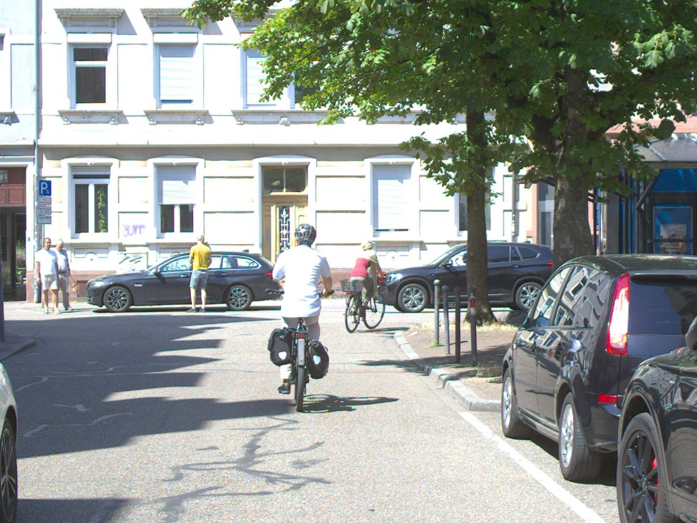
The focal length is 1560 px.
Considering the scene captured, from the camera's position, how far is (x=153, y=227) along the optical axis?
43438 millimetres

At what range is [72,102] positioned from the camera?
4329cm

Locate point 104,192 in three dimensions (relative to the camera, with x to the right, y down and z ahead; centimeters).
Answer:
(-680, -191, 4353)

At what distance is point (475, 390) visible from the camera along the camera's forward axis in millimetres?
16842

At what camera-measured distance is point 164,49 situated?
1709 inches

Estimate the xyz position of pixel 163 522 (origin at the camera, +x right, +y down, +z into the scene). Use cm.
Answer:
(-106, 148, 894)

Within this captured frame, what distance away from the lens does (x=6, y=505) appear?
8.09m

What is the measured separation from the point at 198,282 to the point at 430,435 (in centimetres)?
2532

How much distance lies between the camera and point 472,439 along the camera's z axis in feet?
43.9

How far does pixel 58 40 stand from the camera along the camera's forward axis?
43.2 meters

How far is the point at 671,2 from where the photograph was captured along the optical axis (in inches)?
672

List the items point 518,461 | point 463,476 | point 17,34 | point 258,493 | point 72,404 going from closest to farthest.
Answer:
point 258,493 < point 463,476 < point 518,461 < point 72,404 < point 17,34

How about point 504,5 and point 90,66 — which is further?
point 90,66

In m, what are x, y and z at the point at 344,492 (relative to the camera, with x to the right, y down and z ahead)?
(-0.03, 1.49, 10.14)

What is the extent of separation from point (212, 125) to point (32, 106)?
4.98 meters

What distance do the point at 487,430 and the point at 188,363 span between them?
852 cm

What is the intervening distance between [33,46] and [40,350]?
19682 mm

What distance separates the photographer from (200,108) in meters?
43.6

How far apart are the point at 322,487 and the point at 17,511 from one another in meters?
2.60

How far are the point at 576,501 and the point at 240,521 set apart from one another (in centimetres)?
229

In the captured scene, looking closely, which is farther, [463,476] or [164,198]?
[164,198]

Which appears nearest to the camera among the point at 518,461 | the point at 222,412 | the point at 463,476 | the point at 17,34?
the point at 463,476

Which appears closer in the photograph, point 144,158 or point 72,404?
point 72,404
